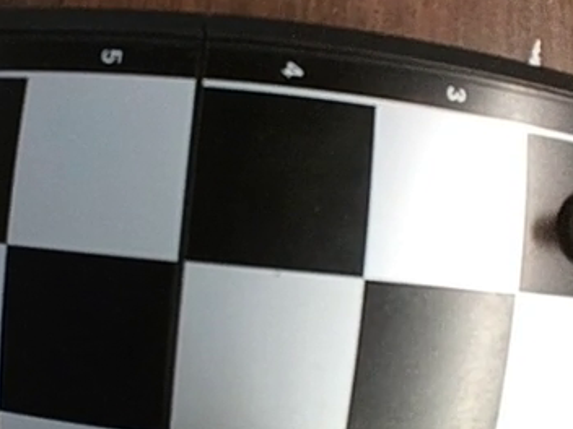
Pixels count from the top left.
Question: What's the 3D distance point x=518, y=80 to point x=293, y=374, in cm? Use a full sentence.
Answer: The segment joining point x=518, y=80 and point x=293, y=374 has a length of 7 cm.

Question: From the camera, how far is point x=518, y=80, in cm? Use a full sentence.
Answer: In camera coordinates, point x=518, y=80 has a depth of 10 cm.

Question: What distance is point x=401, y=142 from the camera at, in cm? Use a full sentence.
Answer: Point x=401, y=142 lies at roughly 10 cm from the camera.

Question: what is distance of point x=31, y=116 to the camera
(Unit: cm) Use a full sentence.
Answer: Measured from the camera, point x=31, y=116 is 9 cm away.

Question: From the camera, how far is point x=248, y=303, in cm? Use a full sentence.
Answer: The depth of point x=248, y=303 is 9 cm.

